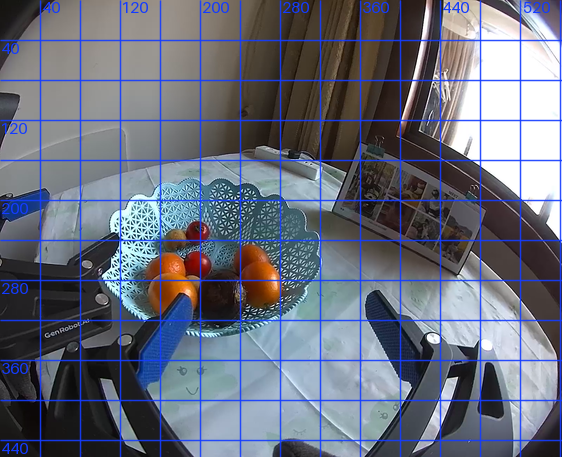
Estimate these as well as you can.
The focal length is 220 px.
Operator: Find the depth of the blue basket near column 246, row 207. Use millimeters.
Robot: approx. 280 mm
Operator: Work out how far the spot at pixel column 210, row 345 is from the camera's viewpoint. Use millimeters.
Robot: approx. 156 mm
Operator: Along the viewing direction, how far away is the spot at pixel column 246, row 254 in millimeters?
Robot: approx. 204 mm
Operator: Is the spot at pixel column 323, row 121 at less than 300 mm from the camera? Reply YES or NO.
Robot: NO
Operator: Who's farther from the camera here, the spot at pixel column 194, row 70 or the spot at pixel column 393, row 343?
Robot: the spot at pixel column 194, row 70
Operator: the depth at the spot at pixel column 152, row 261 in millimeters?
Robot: approx. 171 mm
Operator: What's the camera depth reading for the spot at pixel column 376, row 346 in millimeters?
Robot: approx. 181 mm
